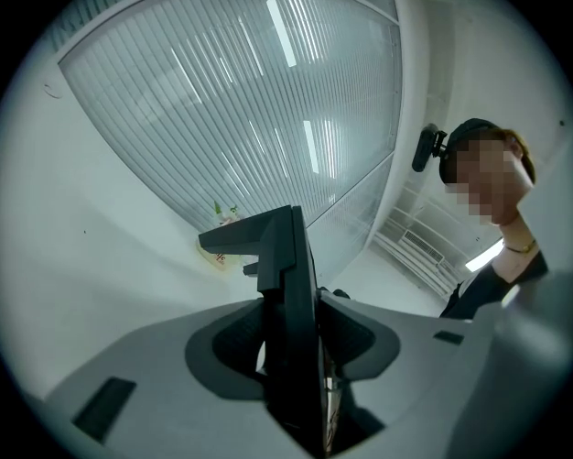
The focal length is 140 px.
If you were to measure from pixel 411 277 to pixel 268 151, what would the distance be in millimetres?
3495

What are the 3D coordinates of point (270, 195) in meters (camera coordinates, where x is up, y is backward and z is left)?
(0.141, -0.562, 0.067)

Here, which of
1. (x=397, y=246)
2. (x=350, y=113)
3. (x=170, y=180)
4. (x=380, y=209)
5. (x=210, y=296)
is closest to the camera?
(x=210, y=296)

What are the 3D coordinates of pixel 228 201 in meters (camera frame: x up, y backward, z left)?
(0.101, -0.465, 0.206)

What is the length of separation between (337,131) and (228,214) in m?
0.618

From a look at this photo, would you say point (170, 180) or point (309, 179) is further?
point (309, 179)

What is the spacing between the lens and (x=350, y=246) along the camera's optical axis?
5.981 feet

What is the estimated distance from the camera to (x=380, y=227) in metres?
2.581

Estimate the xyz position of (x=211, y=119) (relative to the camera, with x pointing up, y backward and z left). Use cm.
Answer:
(29.3, -28.5, 19.9)

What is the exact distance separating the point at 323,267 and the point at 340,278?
1234 millimetres

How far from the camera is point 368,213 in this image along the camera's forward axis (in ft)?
5.056

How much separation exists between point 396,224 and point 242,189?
310.0cm

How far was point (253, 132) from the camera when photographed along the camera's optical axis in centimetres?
37.3

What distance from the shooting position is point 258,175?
477mm

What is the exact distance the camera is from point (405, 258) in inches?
83.56

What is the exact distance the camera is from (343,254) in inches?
71.65

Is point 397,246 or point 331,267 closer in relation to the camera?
point 331,267

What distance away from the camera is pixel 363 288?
7.688ft

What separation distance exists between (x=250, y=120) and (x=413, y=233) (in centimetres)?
289.0

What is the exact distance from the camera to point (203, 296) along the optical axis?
0.238m

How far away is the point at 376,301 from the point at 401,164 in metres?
2.360

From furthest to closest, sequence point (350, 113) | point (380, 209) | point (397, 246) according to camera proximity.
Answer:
point (397, 246), point (380, 209), point (350, 113)
